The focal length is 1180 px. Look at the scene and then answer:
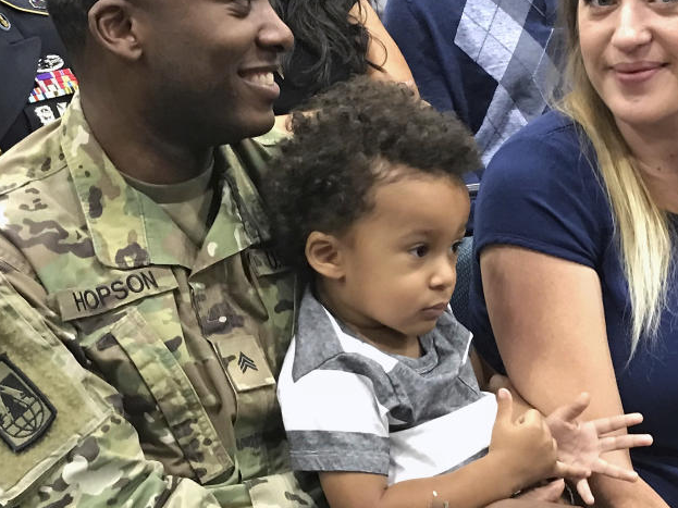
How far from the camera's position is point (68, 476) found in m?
1.47

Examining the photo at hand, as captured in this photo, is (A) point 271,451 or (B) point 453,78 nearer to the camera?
(A) point 271,451

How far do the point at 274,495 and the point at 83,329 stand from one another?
0.36 m

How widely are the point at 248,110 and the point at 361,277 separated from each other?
30cm

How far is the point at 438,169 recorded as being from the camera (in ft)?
5.84

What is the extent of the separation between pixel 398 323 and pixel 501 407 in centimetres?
21

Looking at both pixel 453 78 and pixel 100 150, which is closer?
pixel 100 150

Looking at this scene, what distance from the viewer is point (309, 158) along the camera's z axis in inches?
69.5

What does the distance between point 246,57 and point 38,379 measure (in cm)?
54

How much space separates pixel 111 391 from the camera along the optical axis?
154 cm

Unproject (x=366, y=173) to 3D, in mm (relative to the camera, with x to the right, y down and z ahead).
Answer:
(40, -120, 1752)

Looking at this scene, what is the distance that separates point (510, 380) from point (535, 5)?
1.42m

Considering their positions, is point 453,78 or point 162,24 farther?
point 453,78

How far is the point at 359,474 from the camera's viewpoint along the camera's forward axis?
162 cm

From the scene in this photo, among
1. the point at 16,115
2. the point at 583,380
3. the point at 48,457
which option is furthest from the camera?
the point at 16,115

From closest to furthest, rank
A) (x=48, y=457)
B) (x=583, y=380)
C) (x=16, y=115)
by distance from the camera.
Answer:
(x=48, y=457) → (x=583, y=380) → (x=16, y=115)

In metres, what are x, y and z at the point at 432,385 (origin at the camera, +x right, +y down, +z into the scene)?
(0.14, 0.19, 1.74)

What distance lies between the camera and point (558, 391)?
5.88 ft

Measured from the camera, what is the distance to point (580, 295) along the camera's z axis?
70.2 inches

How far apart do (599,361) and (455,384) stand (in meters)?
0.22

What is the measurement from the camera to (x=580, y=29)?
6.27ft

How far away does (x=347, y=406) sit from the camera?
5.35 ft

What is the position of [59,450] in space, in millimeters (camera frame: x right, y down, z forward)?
(-349, 246, 1476)
